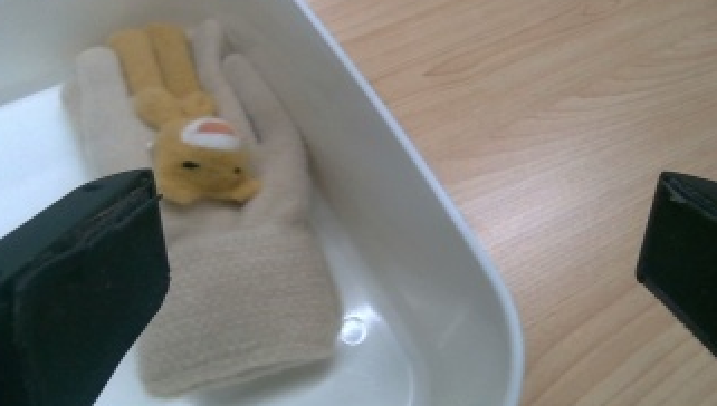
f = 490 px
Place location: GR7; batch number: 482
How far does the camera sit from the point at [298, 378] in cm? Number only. 20.3
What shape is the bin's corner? Rounded
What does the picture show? A beige knitted glove with a yellow-brown animal figure on it lies in a white plastic bin on a wood-grain surface, with dark gripper fingers at the edges.
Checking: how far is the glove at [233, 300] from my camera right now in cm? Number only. 17.5
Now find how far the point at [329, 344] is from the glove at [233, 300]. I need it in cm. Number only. 4.1
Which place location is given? GR7
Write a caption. A knitted glove with an animal figure rests in a plastic bin.
